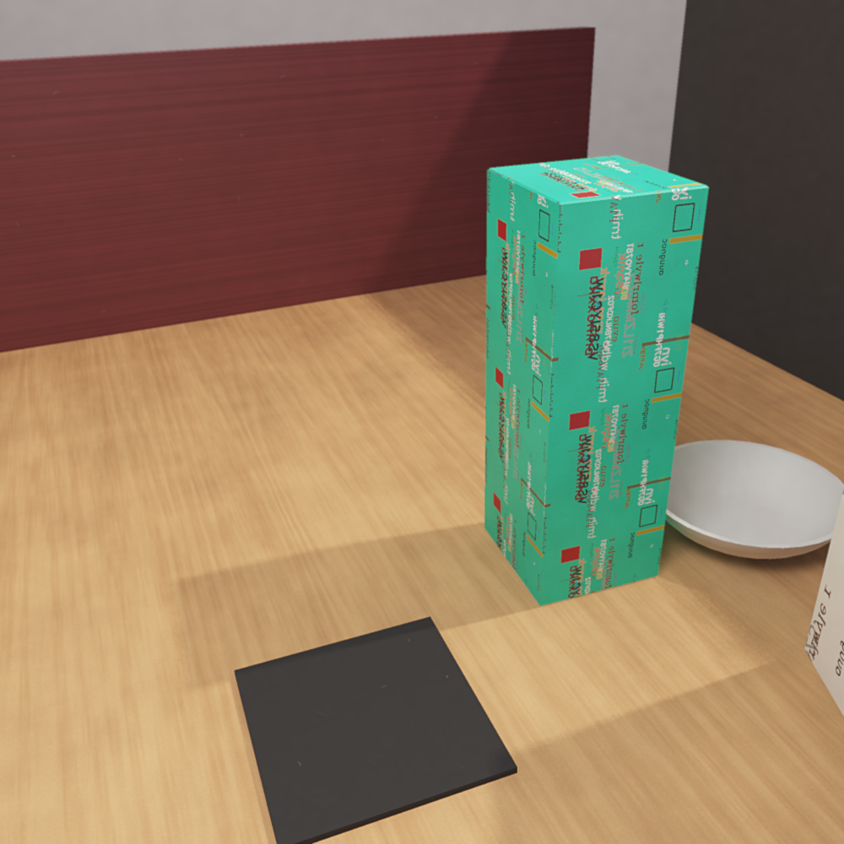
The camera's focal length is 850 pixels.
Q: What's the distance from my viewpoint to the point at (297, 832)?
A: Approx. 0.316 metres.
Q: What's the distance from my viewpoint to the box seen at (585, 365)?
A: Approx. 0.372 metres.
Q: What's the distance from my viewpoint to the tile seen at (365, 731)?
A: Approx. 0.357 metres.
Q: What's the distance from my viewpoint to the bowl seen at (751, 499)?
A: Approx. 0.503 metres.
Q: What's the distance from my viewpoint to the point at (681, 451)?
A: Approx. 0.515 metres.
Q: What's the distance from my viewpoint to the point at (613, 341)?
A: Approx. 0.371 metres.
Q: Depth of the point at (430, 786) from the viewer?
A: Approx. 0.333 metres.
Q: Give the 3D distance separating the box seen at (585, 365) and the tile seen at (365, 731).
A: Approx. 0.183 metres.
